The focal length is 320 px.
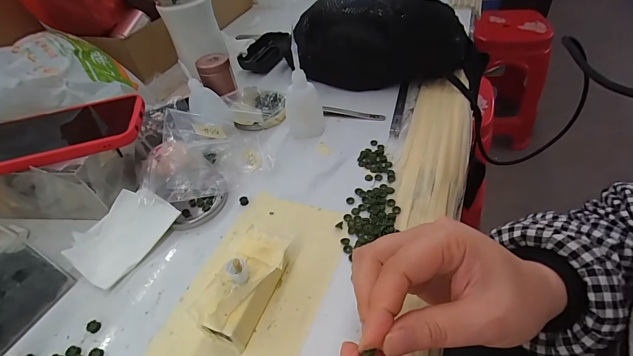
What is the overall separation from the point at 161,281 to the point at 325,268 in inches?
5.64

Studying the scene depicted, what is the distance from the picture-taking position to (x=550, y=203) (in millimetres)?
1573

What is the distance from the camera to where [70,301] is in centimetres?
27.6

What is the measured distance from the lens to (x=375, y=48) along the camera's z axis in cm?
42.2

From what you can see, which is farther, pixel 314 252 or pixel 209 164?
pixel 209 164

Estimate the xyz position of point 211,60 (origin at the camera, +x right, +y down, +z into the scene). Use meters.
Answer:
(-0.141, -0.158, 0.432)

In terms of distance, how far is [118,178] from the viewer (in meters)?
0.337

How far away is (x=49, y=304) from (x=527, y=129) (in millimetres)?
1611

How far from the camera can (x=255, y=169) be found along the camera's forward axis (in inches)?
14.29

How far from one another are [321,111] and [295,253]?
207mm

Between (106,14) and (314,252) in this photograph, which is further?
(106,14)

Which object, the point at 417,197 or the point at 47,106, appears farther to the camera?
the point at 47,106

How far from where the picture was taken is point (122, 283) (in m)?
0.280

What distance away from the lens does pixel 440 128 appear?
1.224ft

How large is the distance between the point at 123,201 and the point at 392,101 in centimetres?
33.2

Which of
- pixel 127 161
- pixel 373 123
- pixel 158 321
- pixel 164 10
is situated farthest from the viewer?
pixel 164 10

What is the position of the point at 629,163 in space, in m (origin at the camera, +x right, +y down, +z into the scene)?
(1.390, -0.065, 1.426)

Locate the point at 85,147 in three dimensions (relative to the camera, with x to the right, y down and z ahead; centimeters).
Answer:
(-20.9, -2.8, 29.1)

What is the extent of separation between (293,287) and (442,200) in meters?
0.162

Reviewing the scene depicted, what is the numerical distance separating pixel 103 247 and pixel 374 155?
0.282m

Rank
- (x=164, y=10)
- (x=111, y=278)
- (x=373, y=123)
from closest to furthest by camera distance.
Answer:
1. (x=111, y=278)
2. (x=373, y=123)
3. (x=164, y=10)

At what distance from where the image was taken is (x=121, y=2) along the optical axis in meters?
0.499

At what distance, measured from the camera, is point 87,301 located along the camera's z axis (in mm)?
273
